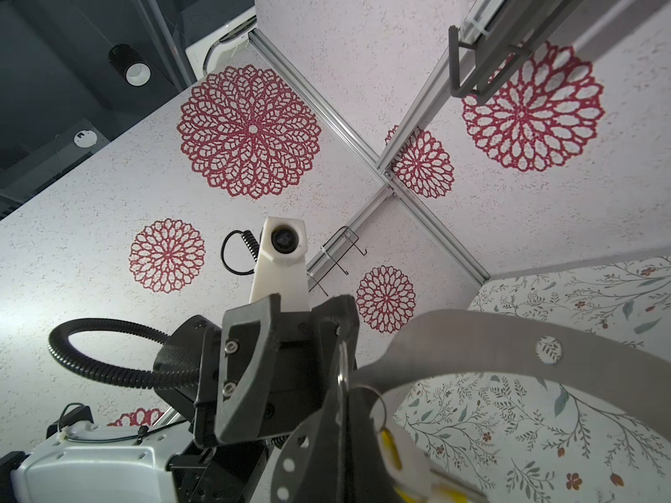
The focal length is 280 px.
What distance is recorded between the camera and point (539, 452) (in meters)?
0.338

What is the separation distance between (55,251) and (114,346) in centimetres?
24.5

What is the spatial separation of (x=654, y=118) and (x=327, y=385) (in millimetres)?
495

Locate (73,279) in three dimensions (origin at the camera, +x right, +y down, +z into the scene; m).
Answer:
(-0.589, 0.059, 0.660)

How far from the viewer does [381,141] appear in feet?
2.444

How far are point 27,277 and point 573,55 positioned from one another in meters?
1.071

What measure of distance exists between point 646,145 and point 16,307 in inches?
45.62

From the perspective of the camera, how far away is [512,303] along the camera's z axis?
58.9 centimetres

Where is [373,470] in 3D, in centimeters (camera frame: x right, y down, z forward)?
(0.8, 4.5, 6.3)

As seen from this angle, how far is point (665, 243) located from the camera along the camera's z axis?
15.97 inches

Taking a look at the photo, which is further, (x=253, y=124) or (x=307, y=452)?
(x=253, y=124)

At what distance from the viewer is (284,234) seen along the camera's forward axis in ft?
0.753

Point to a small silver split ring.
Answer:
(343,368)

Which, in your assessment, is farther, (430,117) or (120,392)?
(120,392)

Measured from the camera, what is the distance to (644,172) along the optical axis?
375 mm

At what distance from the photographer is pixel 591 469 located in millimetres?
285

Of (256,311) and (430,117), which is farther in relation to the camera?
(430,117)

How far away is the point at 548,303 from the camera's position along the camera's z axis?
0.504 meters
